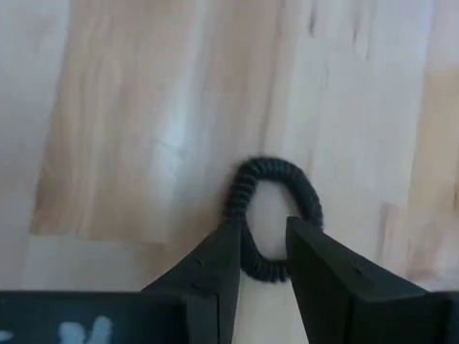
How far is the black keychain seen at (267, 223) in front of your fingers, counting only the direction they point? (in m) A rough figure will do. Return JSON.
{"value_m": 0.02}
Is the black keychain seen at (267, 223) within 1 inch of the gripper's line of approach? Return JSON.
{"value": true}
